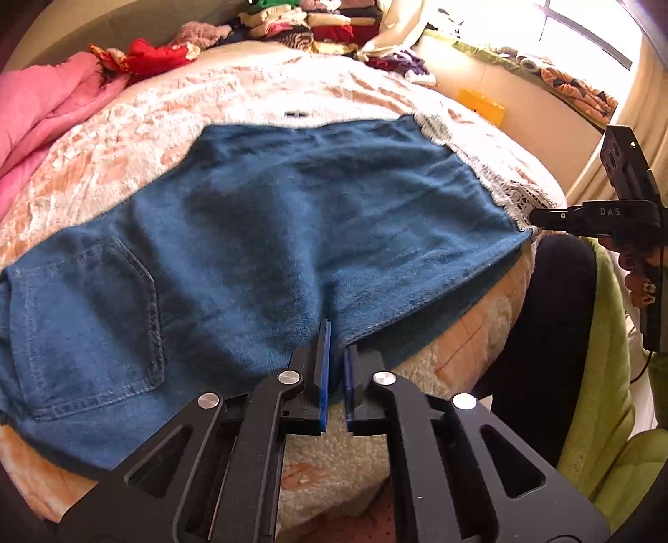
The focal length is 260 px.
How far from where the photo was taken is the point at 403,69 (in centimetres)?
116.5

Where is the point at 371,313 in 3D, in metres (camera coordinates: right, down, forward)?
(0.020, 0.024, 0.129)

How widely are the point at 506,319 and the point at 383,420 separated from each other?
19.1 centimetres

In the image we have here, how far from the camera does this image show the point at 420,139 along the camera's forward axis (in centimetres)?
23.8

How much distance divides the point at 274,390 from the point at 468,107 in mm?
1747

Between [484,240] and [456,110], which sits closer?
[484,240]

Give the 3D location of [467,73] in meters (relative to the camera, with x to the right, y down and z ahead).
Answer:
(0.892, -1.279, 1.166)

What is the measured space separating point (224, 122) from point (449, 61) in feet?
5.903

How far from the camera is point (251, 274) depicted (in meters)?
0.136

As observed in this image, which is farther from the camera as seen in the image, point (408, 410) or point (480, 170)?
point (480, 170)

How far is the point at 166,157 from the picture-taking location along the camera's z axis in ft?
0.697

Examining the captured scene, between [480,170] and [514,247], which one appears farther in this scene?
[480,170]

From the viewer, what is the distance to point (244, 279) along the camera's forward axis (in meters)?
0.134

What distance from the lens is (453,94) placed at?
1320 millimetres

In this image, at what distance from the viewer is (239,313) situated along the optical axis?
122 mm

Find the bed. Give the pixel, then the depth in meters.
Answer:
[234, 96], 0.326 meters

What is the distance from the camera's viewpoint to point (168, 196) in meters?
0.159

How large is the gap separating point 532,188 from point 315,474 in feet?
1.042
